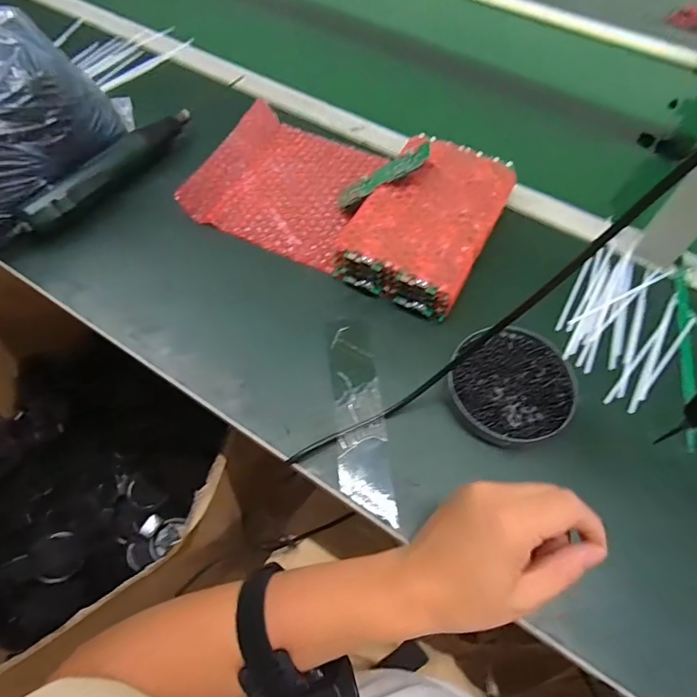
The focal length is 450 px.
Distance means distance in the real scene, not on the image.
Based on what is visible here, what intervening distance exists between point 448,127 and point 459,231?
0.321 meters

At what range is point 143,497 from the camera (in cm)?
89.7

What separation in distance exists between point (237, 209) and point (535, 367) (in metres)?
0.377

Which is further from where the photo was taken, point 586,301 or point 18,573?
point 18,573

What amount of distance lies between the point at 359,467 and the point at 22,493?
76.8 centimetres

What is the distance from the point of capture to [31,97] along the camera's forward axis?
45.9 centimetres

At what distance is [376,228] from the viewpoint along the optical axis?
1.536 ft

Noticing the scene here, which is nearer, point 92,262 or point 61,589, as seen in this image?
point 92,262

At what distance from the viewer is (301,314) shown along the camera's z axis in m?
0.478

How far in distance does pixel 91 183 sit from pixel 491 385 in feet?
1.590

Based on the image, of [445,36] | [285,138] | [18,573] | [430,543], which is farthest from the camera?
[445,36]

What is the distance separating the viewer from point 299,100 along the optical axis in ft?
2.116

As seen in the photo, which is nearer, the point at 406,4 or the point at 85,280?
the point at 85,280

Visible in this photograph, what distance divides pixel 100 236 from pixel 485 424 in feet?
1.501

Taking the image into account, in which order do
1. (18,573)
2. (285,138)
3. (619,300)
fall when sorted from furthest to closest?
1. (18,573)
2. (285,138)
3. (619,300)

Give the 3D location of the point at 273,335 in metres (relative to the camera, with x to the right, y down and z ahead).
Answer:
(-0.079, -0.013, 0.471)

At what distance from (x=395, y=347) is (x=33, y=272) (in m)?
0.398

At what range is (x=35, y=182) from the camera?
496 millimetres

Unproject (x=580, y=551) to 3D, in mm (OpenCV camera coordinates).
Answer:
(144, 126, 277)

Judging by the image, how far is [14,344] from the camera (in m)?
0.856

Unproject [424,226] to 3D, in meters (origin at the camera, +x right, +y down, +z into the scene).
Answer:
(0.079, -0.128, 0.471)

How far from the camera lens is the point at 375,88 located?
0.693 meters

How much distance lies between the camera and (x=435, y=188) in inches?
19.62
